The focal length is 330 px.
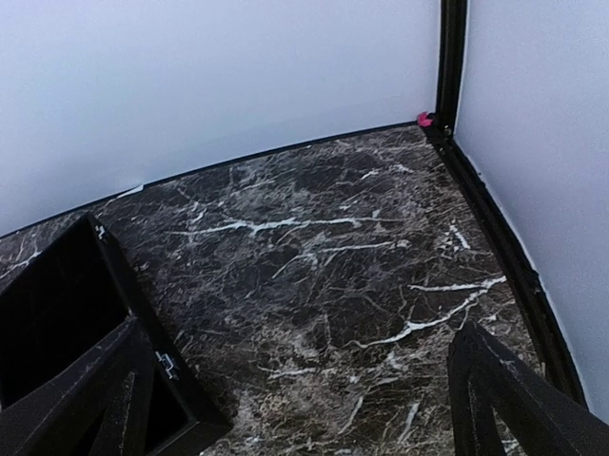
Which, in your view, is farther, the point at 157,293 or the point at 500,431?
the point at 157,293

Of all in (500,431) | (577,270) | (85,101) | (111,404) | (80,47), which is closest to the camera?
(111,404)

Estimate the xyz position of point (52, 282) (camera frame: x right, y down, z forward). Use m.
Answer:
(-0.346, 0.077, 0.373)

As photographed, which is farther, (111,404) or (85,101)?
(85,101)

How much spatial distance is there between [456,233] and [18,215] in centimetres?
85.8

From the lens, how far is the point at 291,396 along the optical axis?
0.957 feet

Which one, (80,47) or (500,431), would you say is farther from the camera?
(80,47)

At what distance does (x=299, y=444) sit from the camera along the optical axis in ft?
0.86

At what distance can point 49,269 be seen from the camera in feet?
1.27

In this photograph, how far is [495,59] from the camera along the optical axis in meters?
0.34

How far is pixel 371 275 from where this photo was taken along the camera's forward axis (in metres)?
0.35

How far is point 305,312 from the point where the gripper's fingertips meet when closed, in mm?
271

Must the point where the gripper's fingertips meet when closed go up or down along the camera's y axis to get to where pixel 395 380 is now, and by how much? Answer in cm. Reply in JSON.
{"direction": "down", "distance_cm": 11.6}

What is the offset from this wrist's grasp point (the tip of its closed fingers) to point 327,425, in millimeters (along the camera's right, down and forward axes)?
(30, 155, 187)

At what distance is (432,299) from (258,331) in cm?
19.1

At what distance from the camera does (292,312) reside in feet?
1.14

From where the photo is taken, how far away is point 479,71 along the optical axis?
387mm

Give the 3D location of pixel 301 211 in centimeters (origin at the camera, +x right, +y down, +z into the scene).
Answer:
(0.8, -2.3, 43.1)

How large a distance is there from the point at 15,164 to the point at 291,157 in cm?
54.1

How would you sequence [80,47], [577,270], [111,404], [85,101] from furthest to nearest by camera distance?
[85,101] → [80,47] → [577,270] → [111,404]

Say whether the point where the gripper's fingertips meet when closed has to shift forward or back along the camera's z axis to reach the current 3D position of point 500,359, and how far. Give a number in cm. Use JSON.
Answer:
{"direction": "back", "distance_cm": 2.4}

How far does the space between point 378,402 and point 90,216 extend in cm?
43.8

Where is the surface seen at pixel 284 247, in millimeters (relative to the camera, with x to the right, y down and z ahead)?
(-14, 23, 402)

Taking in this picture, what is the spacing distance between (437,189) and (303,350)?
0.27 metres

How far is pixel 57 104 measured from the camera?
0.41m

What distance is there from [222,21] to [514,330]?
0.51m

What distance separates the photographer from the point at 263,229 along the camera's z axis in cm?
42.6
